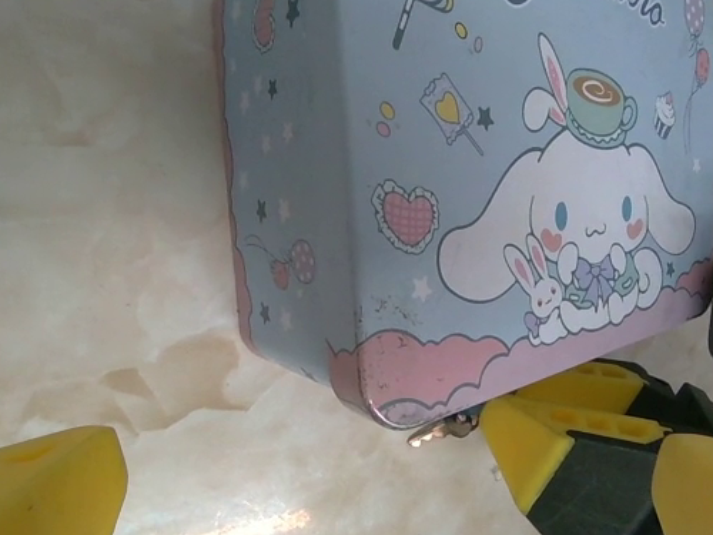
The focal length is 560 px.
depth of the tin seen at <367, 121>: 12 cm
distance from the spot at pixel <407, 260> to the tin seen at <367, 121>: 3 cm
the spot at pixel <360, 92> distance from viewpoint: 12 cm
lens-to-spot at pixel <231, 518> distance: 19 cm
